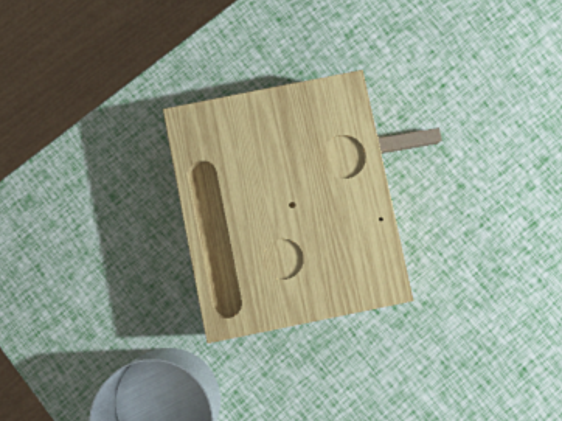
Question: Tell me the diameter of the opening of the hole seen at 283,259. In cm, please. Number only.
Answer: 3.7

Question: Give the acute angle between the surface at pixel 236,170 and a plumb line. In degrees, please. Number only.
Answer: 90

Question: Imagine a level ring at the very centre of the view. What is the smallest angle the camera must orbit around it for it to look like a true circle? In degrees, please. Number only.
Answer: 5

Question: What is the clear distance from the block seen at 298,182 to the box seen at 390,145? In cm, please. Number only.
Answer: 0.6

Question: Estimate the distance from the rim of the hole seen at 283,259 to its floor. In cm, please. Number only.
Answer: 0.4

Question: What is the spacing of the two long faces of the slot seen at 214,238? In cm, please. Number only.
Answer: 2.8

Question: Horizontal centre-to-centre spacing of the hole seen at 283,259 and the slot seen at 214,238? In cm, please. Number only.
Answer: 6.6

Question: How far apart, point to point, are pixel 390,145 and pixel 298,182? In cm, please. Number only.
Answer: 11.4

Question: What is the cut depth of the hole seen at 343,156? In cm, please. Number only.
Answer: 0.5

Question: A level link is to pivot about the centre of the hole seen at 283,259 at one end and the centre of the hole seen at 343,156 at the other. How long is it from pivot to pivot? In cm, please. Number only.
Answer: 10.9

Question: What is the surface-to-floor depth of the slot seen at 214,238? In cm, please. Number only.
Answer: 1.7

